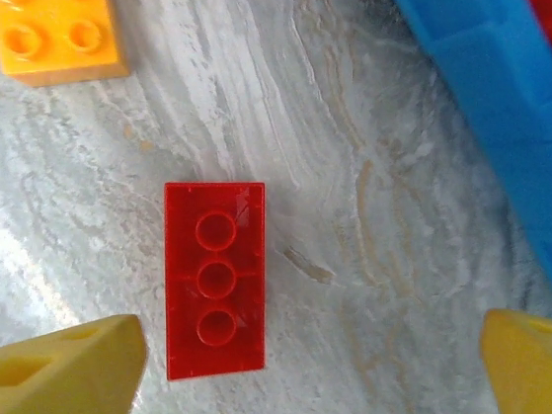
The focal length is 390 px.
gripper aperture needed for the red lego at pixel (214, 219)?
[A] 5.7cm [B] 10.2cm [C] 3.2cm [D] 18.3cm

[C]

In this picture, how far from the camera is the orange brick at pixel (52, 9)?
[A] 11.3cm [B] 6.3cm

[A]

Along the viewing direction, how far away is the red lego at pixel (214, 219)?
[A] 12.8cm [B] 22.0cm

[A]

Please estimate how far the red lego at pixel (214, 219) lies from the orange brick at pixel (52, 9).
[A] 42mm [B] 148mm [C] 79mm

[C]

